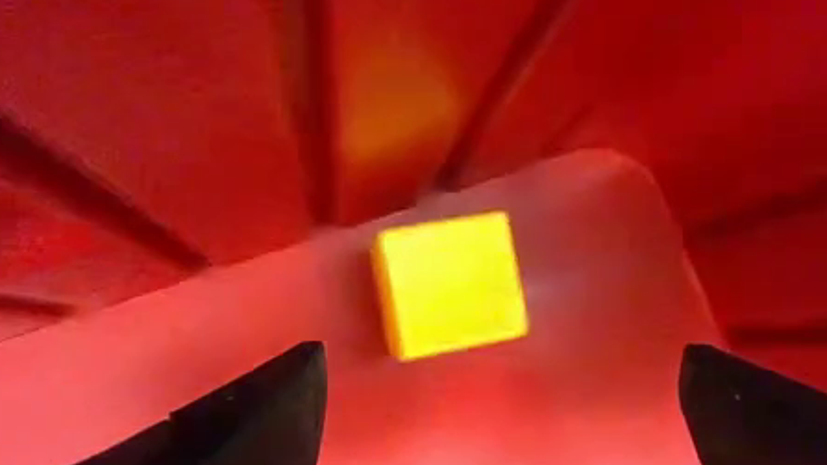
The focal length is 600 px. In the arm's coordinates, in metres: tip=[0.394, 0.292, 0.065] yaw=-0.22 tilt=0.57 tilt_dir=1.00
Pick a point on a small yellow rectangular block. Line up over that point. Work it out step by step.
Small yellow rectangular block: pixel (443, 262)
Spot straight below the gripper: (445, 373)
Error right in the image ≈ -0.007 m
Error up in the image ≈ 0.024 m
Image right, in the arm's axes = (cos(yaw), sin(yaw)) = (cos(-0.22), sin(-0.22)) = (0.976, -0.218)
Image up, in the arm's axes = (-sin(yaw), cos(yaw)) = (0.218, 0.976)
Move = error right × image right + error up × image up = -0.007 × (0.976, -0.218) + 0.024 × (0.218, 0.976) = (-0.002, 0.025) m
Target = tip + move = (0.394, 0.292) + (-0.002, 0.025) = (0.392, 0.317) m
Length of the move = √((-0.002)² + 0.025²) = 0.025 m
Lined up before moving (within 0.02 m)? 0.025 ≥ 0.02, so no
